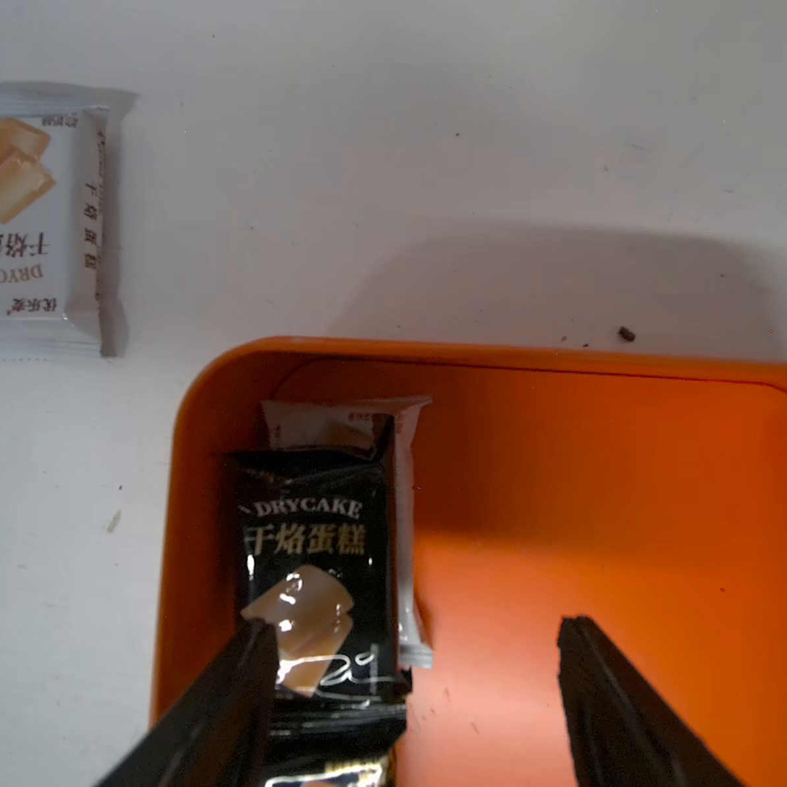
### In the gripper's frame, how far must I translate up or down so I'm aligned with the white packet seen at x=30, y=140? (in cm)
9.0 cm up

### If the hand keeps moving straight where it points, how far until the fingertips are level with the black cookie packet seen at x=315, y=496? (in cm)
2.8 cm

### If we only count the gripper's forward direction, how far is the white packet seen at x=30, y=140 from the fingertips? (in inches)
3.9 in

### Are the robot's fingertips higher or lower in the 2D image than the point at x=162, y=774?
Higher

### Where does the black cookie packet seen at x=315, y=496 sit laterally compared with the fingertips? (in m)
0.027 m left

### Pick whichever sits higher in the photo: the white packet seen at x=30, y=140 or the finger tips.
The white packet seen at x=30, y=140

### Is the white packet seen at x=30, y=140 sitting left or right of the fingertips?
Left

